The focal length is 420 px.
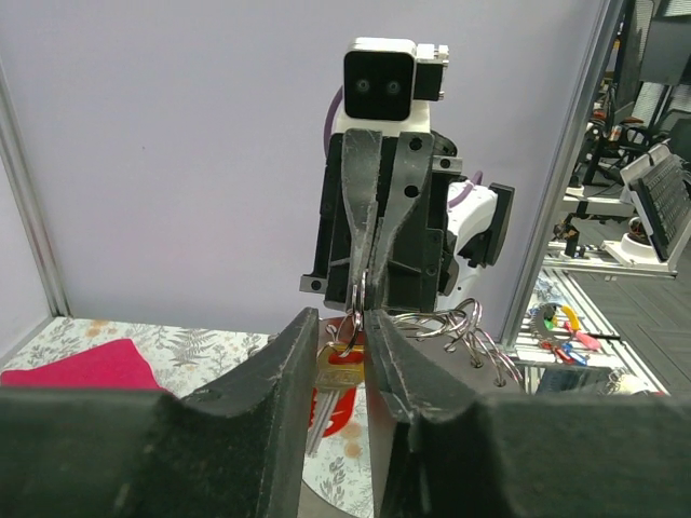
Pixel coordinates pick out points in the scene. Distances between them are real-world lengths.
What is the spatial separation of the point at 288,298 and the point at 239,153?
32.6cm

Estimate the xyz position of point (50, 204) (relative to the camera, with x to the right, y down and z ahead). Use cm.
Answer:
(-61.5, -12.5, 85.7)

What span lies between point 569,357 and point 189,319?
33.74 inches

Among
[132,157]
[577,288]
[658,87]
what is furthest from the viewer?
[658,87]

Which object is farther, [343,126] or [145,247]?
[145,247]

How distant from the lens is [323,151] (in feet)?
2.532

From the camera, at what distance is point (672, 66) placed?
4.543m

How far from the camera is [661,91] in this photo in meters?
4.910

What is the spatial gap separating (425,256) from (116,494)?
0.213m

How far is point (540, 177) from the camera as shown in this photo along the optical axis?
76.8 centimetres

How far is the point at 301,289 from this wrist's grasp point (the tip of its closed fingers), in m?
0.101

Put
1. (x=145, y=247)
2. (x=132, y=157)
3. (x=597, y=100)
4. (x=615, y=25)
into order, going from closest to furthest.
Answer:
(x=615, y=25) → (x=597, y=100) → (x=132, y=157) → (x=145, y=247)

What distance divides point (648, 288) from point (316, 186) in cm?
330.8

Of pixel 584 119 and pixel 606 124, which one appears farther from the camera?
pixel 584 119

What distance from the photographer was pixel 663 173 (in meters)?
0.778

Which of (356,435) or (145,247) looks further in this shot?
(145,247)

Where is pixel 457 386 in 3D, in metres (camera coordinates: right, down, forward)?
(0.021, 0.023, 0.080)

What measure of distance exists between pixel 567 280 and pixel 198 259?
102.9 cm

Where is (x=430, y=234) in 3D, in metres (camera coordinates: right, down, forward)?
(0.046, -0.017, 0.235)

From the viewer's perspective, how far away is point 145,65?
2.356ft

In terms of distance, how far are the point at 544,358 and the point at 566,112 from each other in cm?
51.2

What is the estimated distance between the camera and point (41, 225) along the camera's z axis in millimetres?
869

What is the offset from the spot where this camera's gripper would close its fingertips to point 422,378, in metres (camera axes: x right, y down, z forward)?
(0.019, 0.004, -0.065)

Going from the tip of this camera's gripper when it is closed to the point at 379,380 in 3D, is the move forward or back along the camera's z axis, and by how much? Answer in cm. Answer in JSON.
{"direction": "back", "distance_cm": 6.4}

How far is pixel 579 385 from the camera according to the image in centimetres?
85.1

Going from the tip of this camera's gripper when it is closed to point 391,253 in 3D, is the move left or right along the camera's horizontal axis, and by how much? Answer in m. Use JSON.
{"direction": "right", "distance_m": 0.026}

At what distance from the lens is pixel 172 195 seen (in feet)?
2.737
